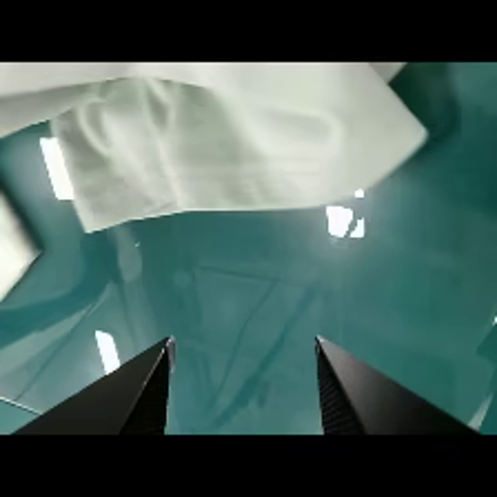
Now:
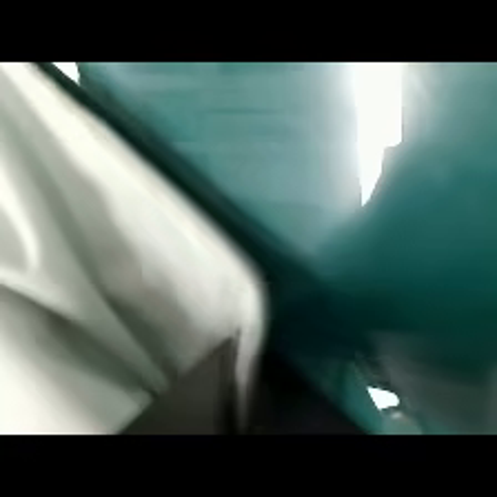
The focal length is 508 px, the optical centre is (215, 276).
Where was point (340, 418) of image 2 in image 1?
on the gripper
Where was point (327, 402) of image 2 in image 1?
on the gripper
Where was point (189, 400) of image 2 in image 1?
on the gripper
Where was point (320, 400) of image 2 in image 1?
on the gripper
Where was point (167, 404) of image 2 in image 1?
on the gripper
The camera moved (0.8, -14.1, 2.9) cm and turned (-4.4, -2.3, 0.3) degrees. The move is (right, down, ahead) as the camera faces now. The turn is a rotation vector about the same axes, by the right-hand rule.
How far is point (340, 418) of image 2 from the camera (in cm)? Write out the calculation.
Match in image 1: it moves with the camera, so can't triangulate
Estimated depth ≈ 11.1 cm
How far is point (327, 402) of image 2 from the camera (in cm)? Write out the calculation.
Match in image 1: it moves with the camera, so can't triangulate
Estimated depth ≈ 11.9 cm
